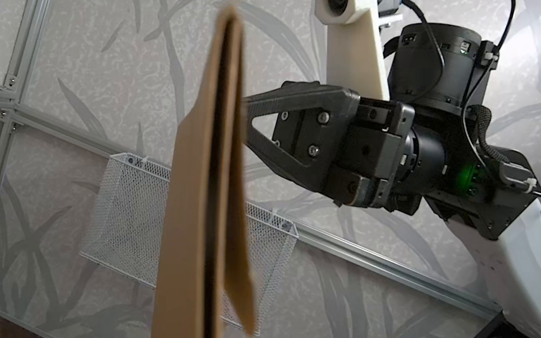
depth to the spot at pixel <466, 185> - 33.4 cm
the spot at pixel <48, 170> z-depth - 70.8 cm
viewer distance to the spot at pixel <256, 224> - 70.0 cm
